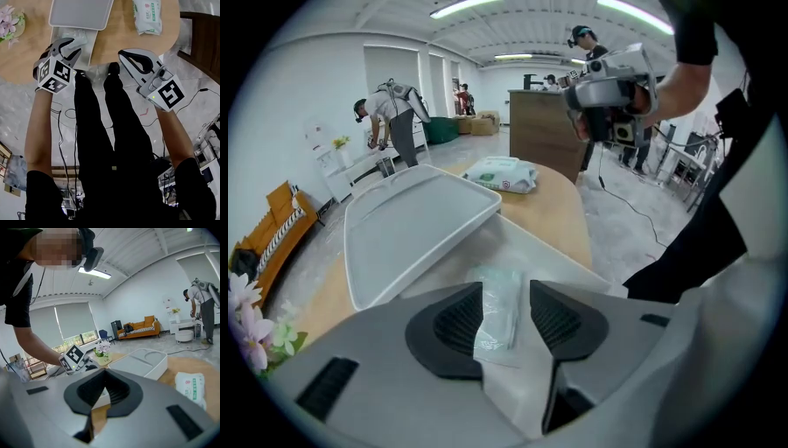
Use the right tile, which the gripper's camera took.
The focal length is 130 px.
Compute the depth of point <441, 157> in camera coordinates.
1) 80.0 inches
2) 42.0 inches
1
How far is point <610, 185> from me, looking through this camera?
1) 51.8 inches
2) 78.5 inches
1
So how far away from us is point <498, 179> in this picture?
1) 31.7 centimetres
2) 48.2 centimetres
1
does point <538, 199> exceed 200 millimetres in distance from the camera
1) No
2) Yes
2
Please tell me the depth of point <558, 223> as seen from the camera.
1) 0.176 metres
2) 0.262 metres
2
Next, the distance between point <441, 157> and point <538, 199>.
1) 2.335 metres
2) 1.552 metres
1
